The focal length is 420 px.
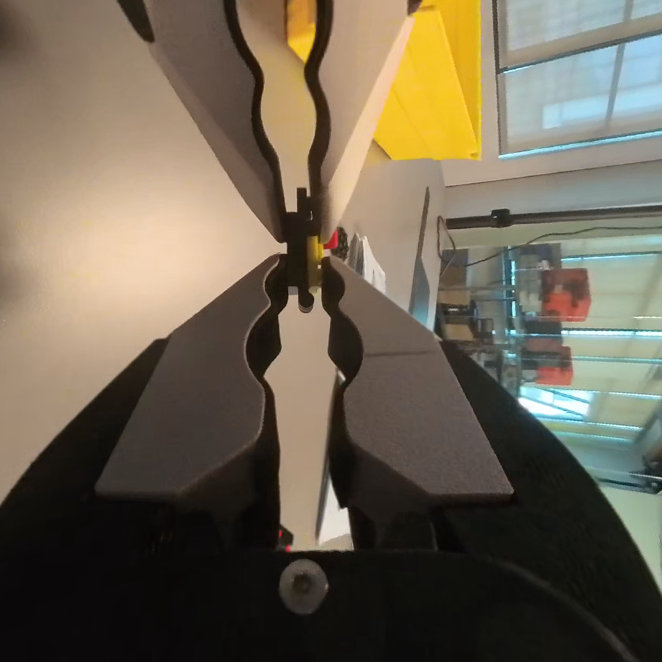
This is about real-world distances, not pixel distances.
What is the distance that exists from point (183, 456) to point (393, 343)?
1.96 inches

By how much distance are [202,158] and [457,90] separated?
0.731 ft

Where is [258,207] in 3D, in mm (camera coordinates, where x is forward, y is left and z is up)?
(120, 22, 37)

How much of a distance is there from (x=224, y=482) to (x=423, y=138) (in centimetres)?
43.5

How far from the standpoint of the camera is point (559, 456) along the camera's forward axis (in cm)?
7.4

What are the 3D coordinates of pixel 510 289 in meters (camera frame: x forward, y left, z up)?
(4.331, -1.795, 0.456)

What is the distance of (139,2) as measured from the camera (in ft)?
0.28

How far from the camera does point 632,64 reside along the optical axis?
8.634 ft

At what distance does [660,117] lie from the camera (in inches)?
114.38

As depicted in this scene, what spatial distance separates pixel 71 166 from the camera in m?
0.14

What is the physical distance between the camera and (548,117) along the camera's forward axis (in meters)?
3.04

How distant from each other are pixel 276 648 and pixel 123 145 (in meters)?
0.17

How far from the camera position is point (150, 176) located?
0.565ft

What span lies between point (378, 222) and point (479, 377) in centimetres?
40.2

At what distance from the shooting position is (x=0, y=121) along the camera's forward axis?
0.388 feet

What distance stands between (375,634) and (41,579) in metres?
0.04

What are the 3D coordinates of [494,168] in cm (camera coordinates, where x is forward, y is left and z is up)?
(342.6, -133.5, 136.3)

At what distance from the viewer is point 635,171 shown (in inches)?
122.70
